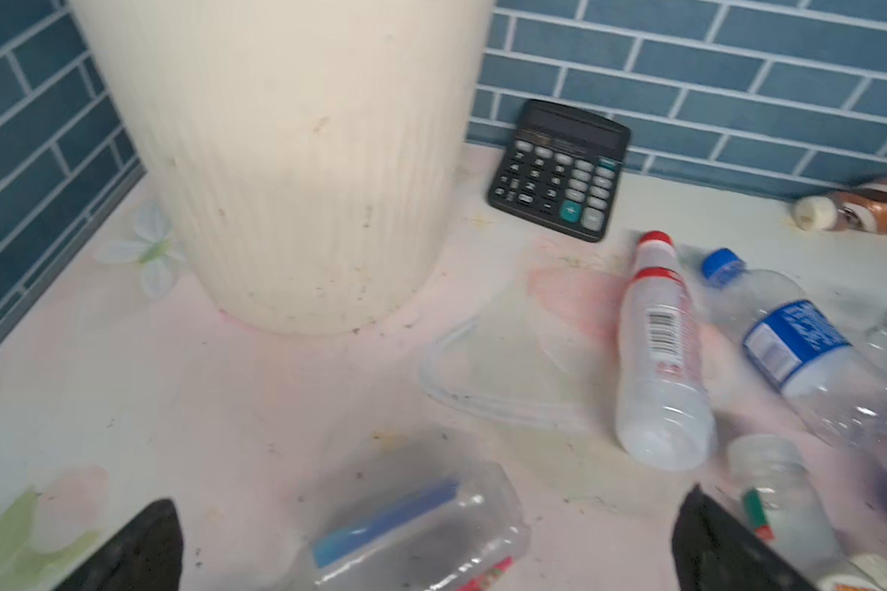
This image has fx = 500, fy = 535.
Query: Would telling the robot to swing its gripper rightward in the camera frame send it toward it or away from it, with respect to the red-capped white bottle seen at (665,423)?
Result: toward it
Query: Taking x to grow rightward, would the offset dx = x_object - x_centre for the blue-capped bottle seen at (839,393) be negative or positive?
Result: positive
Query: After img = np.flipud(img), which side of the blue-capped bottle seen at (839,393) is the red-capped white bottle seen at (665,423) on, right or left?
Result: left
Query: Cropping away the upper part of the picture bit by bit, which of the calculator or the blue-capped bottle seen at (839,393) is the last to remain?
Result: the blue-capped bottle
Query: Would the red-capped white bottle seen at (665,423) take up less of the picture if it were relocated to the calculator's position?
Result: yes
